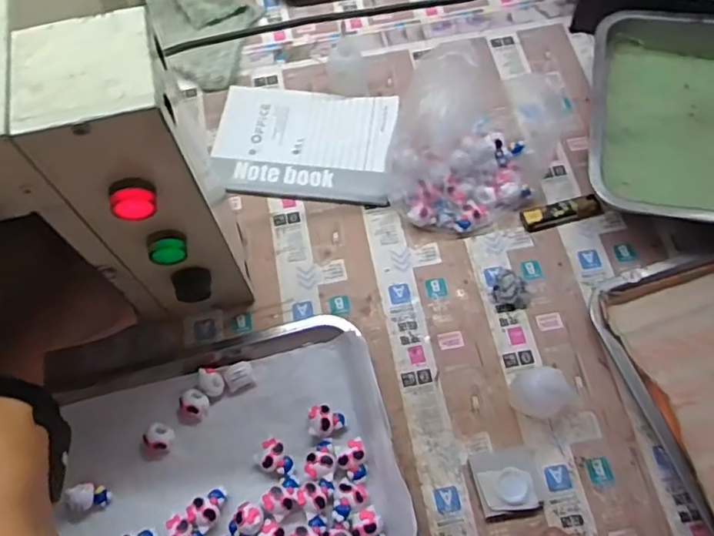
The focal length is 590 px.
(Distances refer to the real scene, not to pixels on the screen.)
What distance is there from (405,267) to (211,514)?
0.28 metres

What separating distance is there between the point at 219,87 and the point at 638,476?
1.892ft

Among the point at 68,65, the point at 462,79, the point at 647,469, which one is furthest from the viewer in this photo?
the point at 462,79

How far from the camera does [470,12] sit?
716 millimetres

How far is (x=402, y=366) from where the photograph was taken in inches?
21.07

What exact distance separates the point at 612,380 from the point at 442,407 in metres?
0.15

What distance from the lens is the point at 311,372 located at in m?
0.53

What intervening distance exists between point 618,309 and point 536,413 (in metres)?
0.12

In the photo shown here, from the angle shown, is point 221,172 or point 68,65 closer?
point 68,65

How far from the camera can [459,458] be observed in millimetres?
499

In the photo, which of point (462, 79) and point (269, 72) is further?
point (269, 72)

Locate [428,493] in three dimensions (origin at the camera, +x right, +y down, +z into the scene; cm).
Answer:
(5.9, 18.7, 48.8)

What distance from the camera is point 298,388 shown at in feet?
1.72

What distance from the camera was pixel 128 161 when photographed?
364 mm

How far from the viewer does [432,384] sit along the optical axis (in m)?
0.53

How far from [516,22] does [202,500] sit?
0.63 metres

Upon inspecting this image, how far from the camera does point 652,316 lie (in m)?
0.54

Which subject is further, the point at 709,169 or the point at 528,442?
the point at 709,169

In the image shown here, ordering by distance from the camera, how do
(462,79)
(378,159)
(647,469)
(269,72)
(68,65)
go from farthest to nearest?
1. (269,72)
2. (378,159)
3. (462,79)
4. (647,469)
5. (68,65)

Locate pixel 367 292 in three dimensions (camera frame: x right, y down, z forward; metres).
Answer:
(0.010, 0.023, 0.568)

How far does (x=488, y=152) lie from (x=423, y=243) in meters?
0.11

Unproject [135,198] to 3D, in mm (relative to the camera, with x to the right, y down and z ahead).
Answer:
(-140, -44, 371)

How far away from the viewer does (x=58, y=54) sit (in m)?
0.34
